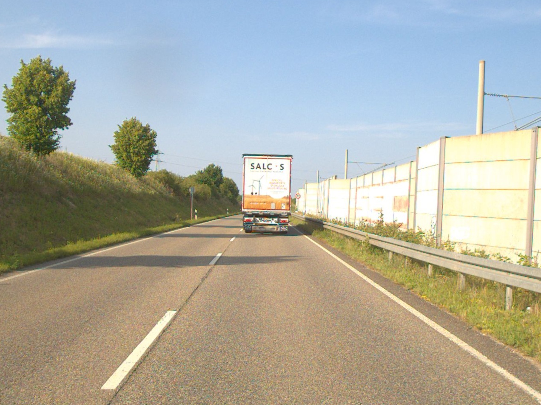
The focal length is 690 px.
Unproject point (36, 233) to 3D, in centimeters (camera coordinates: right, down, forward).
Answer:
(-867, 111, 2547)

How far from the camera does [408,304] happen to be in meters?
10.9

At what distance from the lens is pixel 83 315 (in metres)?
9.12

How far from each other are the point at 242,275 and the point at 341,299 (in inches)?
156

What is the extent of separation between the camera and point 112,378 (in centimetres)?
584

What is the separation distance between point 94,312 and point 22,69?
1422 inches

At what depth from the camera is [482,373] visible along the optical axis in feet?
20.8

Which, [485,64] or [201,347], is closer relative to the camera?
[201,347]

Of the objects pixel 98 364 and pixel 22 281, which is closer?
pixel 98 364

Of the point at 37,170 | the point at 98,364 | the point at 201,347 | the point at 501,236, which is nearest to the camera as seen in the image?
the point at 98,364

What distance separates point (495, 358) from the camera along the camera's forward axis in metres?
7.12

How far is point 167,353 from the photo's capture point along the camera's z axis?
698 cm

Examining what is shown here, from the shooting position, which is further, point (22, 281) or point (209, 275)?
point (209, 275)

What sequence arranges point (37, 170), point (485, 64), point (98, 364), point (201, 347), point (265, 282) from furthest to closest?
point (37, 170) > point (485, 64) > point (265, 282) > point (201, 347) > point (98, 364)

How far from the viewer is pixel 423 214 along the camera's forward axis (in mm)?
31427

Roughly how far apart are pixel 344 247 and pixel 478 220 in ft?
18.6

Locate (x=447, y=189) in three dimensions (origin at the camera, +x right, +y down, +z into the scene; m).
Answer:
(7.18, -0.51, 27.81)

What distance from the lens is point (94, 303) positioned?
33.1 ft

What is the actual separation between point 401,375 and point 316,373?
0.79m

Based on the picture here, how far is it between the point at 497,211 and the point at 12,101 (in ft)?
97.3

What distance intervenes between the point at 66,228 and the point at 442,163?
15.9 meters

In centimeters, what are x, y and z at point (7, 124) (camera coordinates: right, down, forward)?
(-1570, -448, 4112)

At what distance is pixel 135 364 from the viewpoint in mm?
6400
